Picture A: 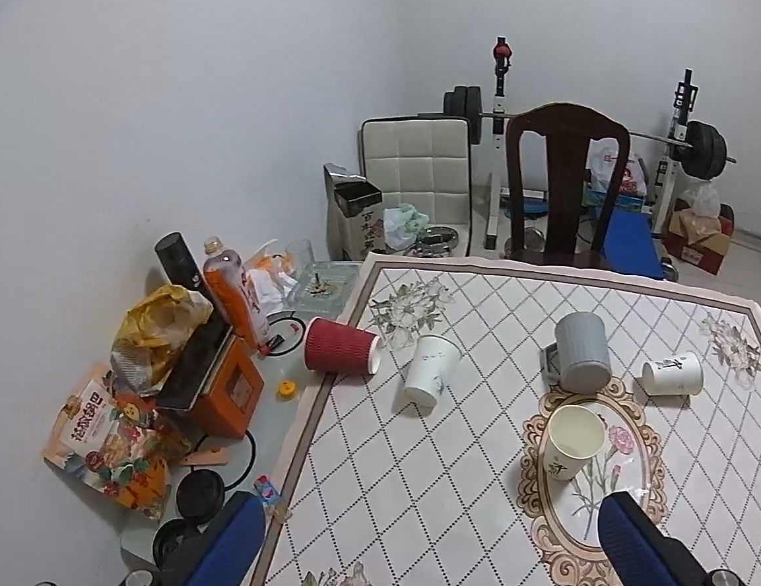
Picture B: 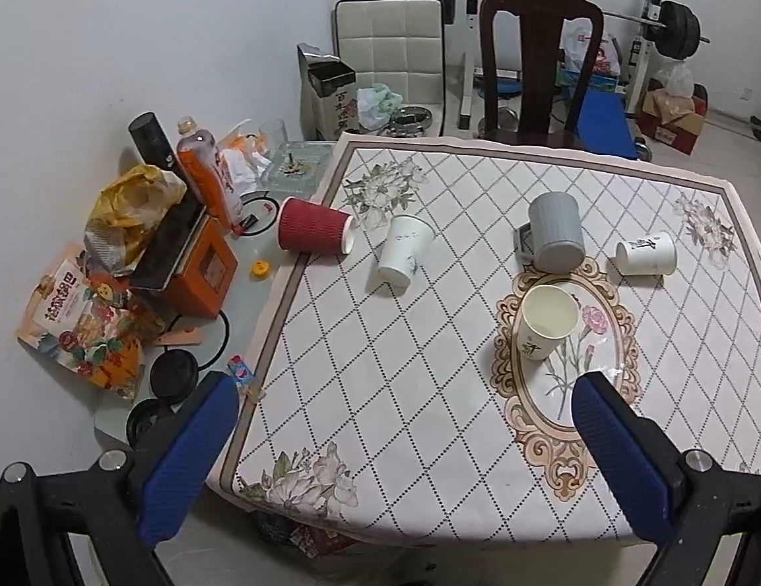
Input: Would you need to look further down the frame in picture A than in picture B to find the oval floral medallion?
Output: yes
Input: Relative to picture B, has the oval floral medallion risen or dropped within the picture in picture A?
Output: dropped
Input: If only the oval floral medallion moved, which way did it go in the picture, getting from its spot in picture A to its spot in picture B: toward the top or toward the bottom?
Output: toward the top
